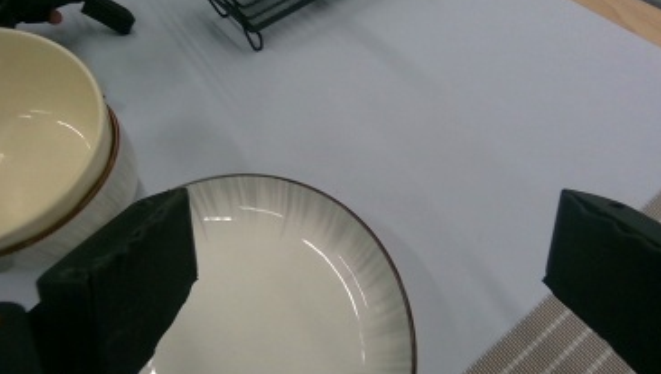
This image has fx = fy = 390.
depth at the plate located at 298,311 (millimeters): 215
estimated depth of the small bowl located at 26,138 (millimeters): 241
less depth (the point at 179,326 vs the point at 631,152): point at 179,326
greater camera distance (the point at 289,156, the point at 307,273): point at 289,156
